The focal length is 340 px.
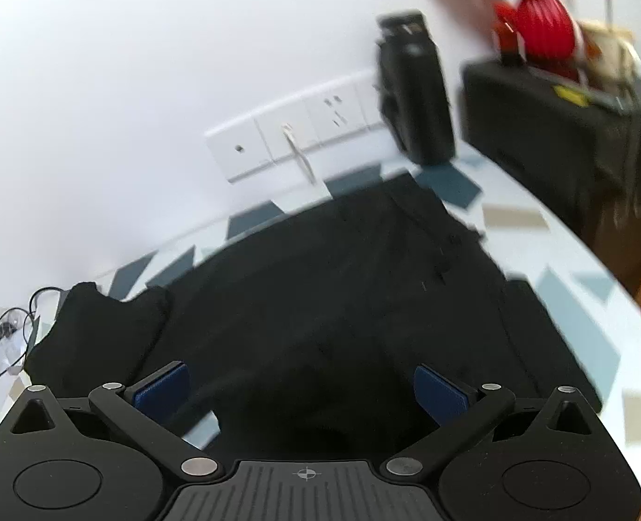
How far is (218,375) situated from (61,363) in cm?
37.4

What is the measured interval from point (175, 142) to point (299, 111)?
0.21 meters

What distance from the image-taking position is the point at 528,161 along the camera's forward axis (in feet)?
1.28

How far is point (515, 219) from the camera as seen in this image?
0.42m

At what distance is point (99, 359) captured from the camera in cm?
46.3

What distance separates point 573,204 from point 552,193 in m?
0.03

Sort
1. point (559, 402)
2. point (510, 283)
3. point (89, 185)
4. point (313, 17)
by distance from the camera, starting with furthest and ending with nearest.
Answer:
1. point (89, 185)
2. point (313, 17)
3. point (510, 283)
4. point (559, 402)

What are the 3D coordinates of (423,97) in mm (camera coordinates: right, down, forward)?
(157, -246, 467)

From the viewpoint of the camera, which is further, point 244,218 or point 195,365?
point 244,218

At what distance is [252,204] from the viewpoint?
62.8 centimetres

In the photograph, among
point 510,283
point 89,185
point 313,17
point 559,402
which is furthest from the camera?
point 89,185

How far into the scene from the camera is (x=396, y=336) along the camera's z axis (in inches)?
13.66

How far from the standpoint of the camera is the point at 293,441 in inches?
11.66

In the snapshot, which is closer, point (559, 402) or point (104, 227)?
point (559, 402)

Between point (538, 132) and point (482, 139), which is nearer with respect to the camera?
point (538, 132)

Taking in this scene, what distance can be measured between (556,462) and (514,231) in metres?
0.43

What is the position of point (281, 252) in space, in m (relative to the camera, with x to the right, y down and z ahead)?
(-0.057, -0.012, 0.507)

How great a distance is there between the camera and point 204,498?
44mm

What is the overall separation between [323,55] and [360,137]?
0.16 meters

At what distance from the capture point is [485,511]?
0.04 m

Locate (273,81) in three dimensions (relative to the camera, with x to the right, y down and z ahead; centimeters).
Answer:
(-7.0, -28.6, 49.9)

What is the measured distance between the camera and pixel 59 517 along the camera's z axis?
1.20 inches

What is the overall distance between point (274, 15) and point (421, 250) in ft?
1.34
